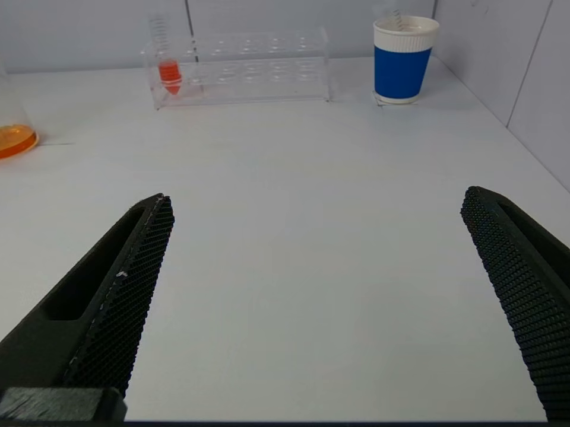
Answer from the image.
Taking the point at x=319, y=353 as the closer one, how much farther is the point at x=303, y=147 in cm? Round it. 19 cm.
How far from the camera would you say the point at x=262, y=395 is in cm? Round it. About 22 cm from the camera.
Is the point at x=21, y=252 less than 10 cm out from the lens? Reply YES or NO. NO
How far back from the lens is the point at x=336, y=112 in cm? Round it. Estimated at 49 cm.
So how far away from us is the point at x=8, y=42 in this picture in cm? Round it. It's roughly 65 cm from the lens.
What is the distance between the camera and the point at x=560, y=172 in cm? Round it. Estimated at 36 cm.
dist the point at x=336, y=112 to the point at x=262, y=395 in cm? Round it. It's about 37 cm.
